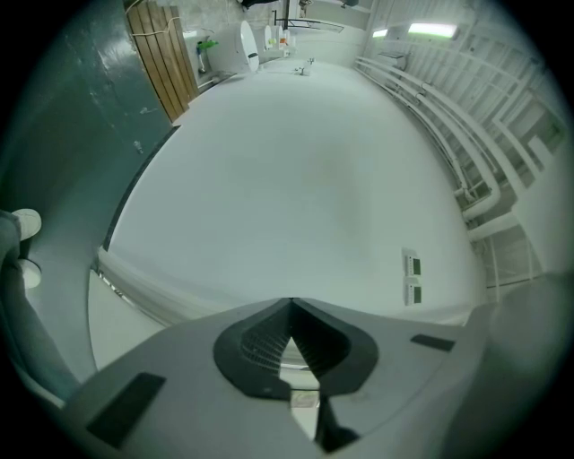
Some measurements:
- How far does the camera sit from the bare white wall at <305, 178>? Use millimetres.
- Somewhere near 548 millimetres.
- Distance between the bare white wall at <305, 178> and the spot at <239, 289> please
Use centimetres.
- Roughly 49.0 centimetres.
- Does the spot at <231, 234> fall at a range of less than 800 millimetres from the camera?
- yes
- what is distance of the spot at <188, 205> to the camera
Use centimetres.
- The spot at <188, 205> sits about 48.3 centimetres away.
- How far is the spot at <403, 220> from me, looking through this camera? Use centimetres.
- The spot at <403, 220> sits about 51.0 centimetres away.
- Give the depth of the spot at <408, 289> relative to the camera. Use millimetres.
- Roughly 409 millimetres.
